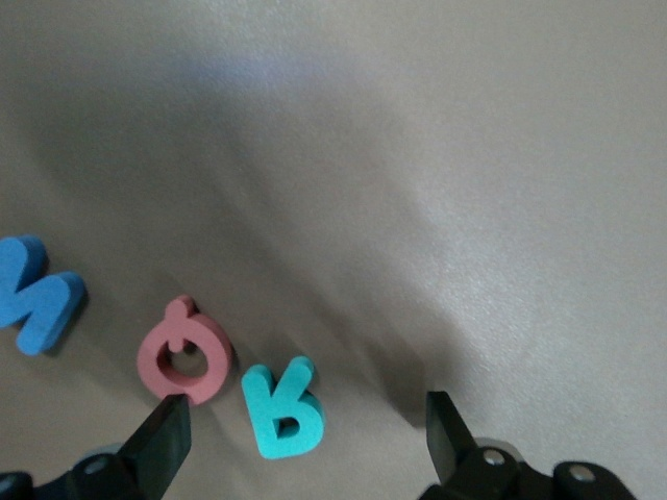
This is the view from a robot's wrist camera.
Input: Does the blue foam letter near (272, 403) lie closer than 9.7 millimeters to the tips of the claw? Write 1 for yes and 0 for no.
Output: 0
